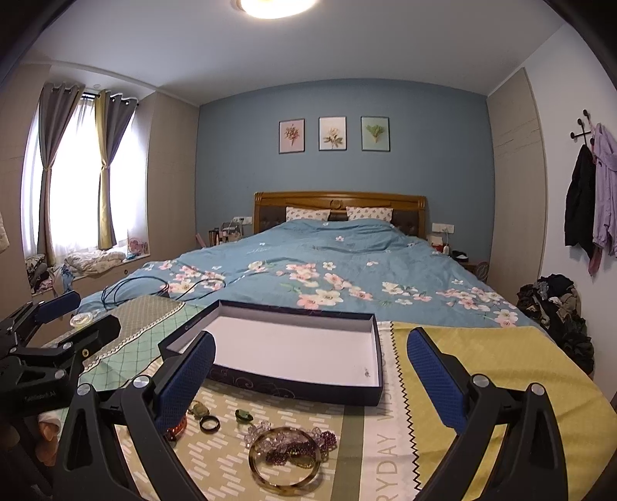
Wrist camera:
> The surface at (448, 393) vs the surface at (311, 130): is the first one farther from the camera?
no
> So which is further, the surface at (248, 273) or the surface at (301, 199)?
My answer is the surface at (301, 199).
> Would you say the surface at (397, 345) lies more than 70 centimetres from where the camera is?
no
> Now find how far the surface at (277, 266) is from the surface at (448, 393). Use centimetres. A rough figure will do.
~90 centimetres
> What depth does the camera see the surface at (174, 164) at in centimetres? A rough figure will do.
233 centimetres.
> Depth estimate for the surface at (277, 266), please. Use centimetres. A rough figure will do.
Its depth is about 94 centimetres.
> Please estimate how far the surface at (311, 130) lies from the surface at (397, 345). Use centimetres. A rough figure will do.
Roughly 251 centimetres.
